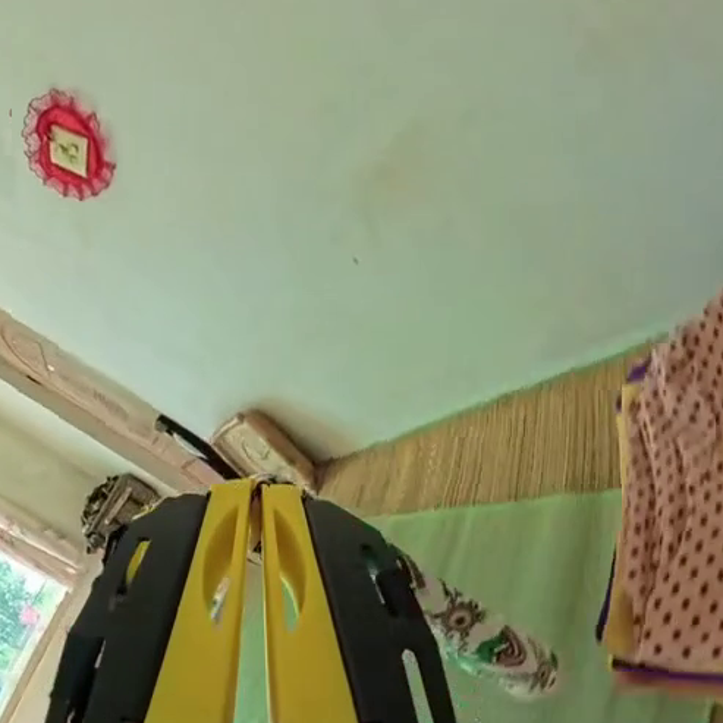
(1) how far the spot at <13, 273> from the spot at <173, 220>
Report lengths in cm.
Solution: 82 cm
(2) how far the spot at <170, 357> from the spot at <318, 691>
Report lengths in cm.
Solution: 130 cm
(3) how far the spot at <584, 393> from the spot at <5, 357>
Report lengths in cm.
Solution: 277 cm
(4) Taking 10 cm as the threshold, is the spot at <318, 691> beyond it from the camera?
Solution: no
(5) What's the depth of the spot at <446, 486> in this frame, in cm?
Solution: 87 cm
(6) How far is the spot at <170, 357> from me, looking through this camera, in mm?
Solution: 1217 mm
